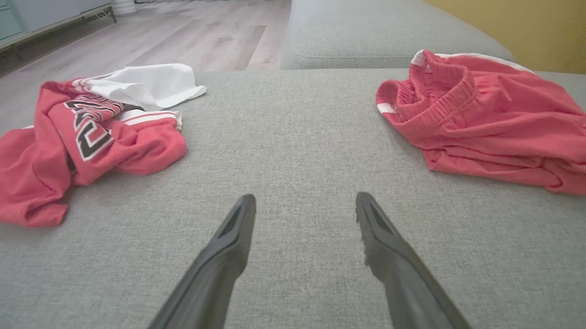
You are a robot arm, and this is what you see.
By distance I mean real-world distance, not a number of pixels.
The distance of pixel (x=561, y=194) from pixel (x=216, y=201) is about 0.266 m.
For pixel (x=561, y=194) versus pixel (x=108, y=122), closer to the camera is pixel (x=561, y=194).
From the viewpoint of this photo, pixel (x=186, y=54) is 1.683 m away.
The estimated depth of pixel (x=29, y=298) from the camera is 0.154 m.
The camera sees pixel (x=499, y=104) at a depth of 0.199 m.
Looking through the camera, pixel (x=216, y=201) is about 0.196 m away.
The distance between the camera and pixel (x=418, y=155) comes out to 0.217 m.
